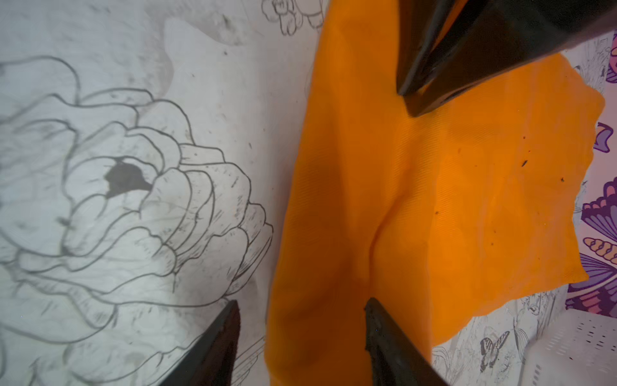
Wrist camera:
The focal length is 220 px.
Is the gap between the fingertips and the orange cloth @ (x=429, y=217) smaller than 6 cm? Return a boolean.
False

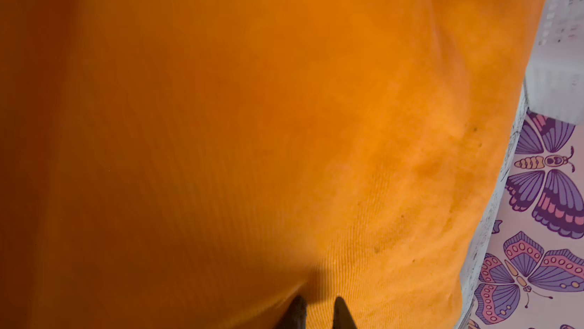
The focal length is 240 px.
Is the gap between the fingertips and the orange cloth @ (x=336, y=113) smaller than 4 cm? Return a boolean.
False

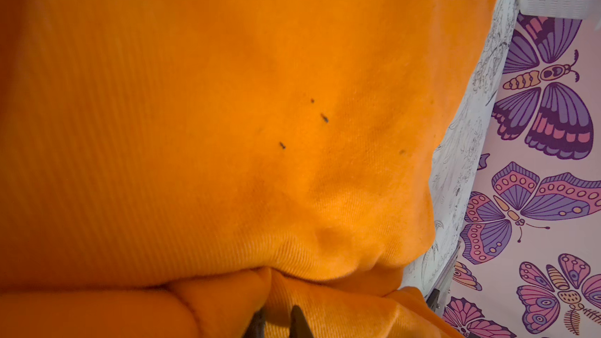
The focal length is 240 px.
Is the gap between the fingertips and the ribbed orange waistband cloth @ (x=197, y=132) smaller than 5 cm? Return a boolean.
False

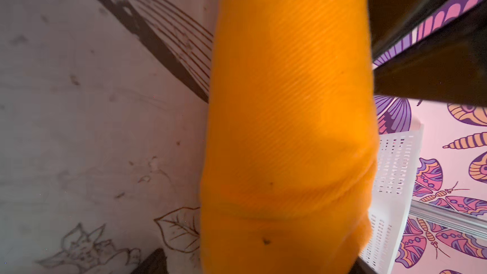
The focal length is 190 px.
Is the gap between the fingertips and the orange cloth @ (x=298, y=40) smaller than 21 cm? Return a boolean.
True

